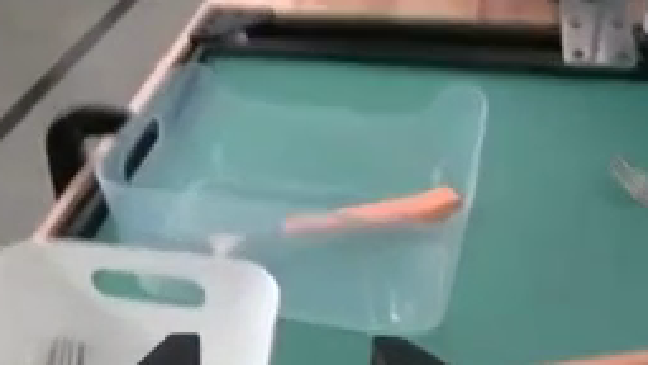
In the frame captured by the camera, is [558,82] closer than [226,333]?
No

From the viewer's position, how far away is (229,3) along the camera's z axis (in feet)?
2.529

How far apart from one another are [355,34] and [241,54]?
9.7 cm

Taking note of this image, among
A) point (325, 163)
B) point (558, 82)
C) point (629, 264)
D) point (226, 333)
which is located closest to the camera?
point (226, 333)

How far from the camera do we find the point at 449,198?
499 millimetres

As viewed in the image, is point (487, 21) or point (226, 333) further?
point (487, 21)

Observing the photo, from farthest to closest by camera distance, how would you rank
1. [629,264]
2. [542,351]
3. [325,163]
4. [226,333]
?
[325,163], [629,264], [542,351], [226,333]

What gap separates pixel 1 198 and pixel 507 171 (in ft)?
5.599

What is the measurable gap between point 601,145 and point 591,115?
3.6cm

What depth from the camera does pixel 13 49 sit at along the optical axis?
2.634 m

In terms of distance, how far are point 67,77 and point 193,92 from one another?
2.052 m

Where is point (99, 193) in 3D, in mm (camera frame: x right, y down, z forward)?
(-145, 7, 518)

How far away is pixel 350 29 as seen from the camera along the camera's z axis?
702 millimetres

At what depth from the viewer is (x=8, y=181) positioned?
204.0cm

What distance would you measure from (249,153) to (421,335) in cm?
17.8

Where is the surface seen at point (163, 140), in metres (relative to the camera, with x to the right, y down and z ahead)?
(-0.106, -0.027, 0.530)

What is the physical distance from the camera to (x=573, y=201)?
0.518 meters

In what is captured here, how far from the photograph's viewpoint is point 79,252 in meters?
0.366

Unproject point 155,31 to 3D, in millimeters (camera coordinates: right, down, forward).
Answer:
(-563, -500, 2705)

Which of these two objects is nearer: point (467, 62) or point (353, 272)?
point (353, 272)

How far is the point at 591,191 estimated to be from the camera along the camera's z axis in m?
0.525

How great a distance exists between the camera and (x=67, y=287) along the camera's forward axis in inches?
14.60

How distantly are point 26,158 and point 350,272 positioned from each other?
1877 millimetres
